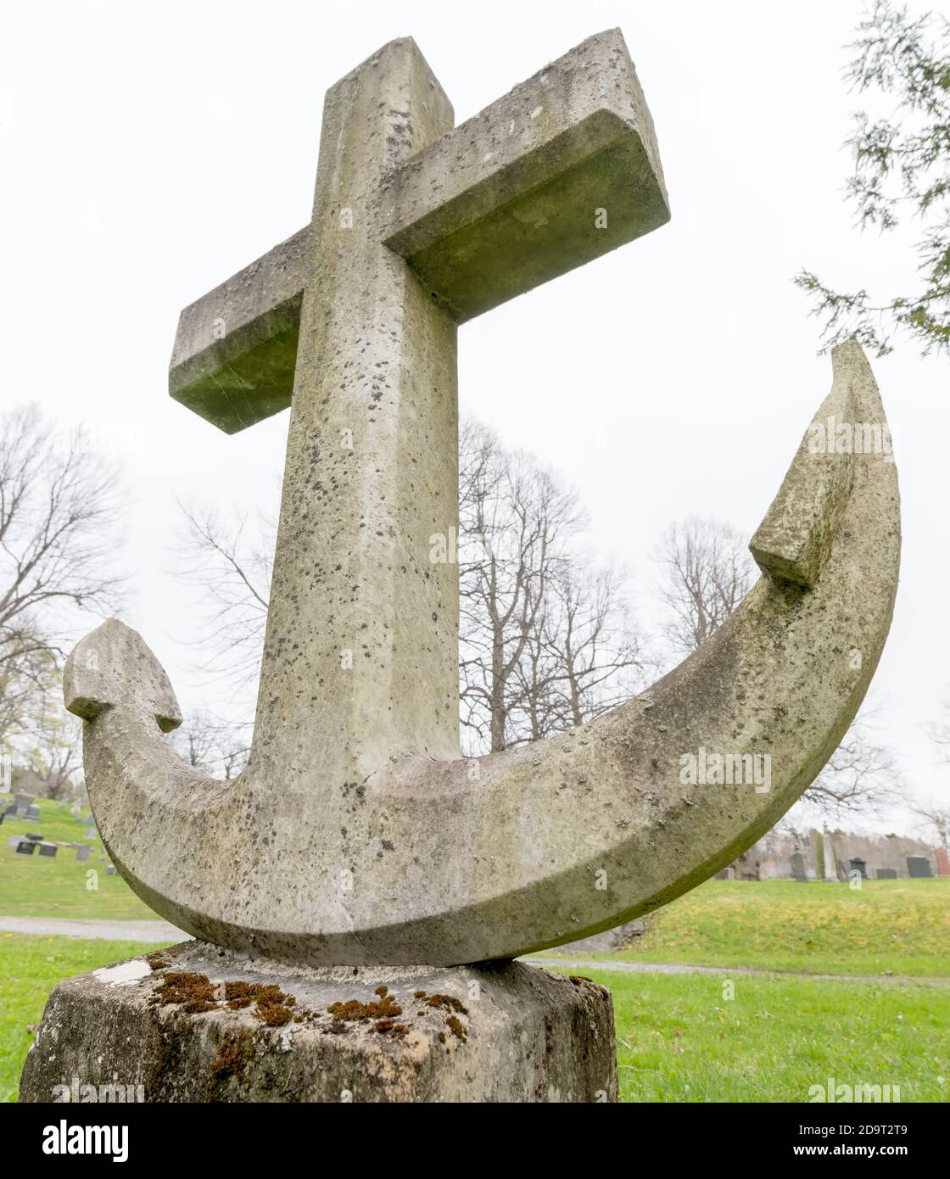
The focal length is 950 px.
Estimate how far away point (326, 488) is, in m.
1.182
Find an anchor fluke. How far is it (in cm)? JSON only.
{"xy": [814, 481], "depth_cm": 84.5}
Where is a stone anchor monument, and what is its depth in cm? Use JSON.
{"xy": [368, 658], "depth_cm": 106.7}
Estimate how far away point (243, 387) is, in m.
1.639
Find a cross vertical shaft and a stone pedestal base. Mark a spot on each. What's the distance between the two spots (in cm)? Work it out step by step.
Cross vertical shaft: pixel (366, 463), depth ≈ 117.0 cm
Stone pedestal base: pixel (322, 1031), depth ≈ 81.1 cm
Gap in the image plane ≈ 53.4 cm
Depth gap = 117.0 - 81.1 = 35.9 cm
Total distance = √(gap in the image plane² + depth gap²) = √(53.4² + 35.9²) = 64.3 cm
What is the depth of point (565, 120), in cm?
118.0
